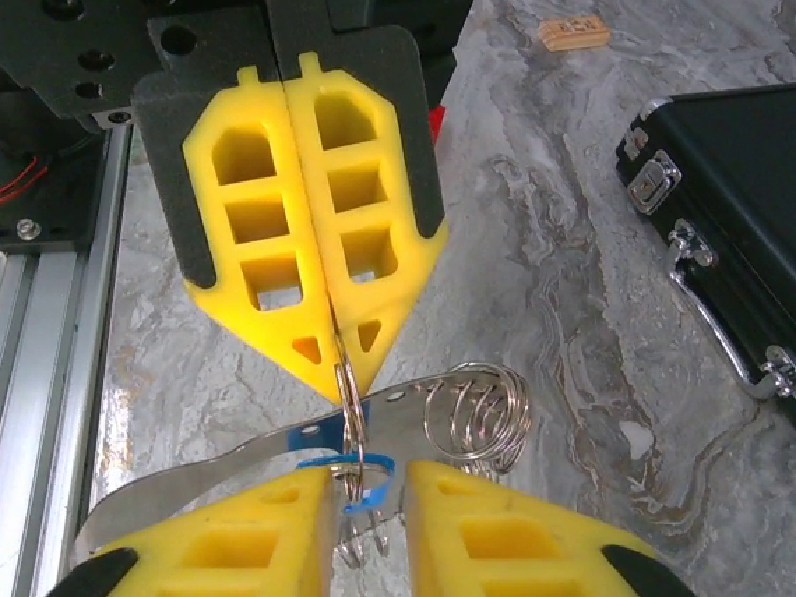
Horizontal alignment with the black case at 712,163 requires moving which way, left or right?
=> That's right.
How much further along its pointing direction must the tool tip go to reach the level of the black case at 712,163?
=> I'd say 26.7 cm.
